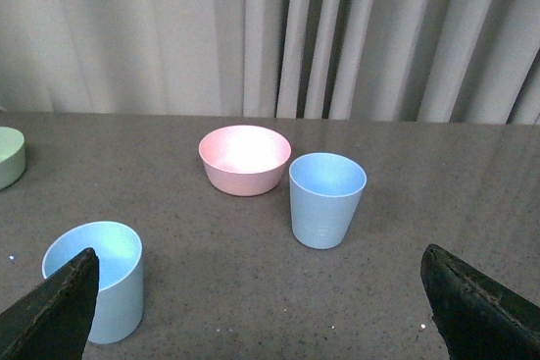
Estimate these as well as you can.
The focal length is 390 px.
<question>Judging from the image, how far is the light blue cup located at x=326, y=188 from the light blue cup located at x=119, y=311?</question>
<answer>25.4 centimetres</answer>
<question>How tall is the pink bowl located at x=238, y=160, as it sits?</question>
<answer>4.4 centimetres</answer>
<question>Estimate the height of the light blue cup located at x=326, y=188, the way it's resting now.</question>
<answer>8.1 centimetres</answer>
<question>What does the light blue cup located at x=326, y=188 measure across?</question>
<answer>6.6 centimetres</answer>
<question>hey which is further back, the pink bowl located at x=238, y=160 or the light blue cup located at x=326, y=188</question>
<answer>The pink bowl</answer>
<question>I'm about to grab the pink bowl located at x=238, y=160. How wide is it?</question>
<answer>11.0 centimetres</answer>
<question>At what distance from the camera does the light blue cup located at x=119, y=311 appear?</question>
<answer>31.1 centimetres</answer>
